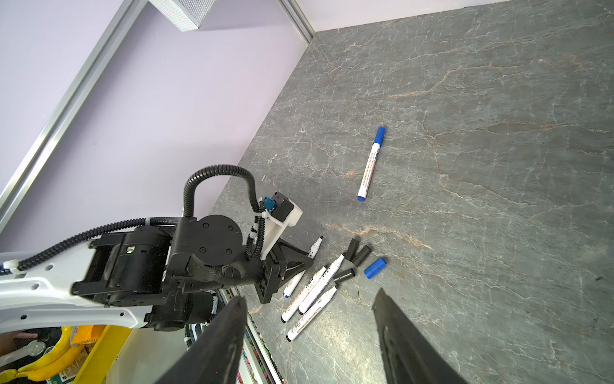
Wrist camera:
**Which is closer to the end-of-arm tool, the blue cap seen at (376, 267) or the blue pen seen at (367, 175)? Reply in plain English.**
That's the blue cap.

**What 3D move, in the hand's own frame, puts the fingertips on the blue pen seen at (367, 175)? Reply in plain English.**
You'd move 4.2 inches right, 2.9 inches down and 11.4 inches forward.

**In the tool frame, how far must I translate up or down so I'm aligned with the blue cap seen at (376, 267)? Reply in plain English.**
The gripper should go 6.3 inches down.

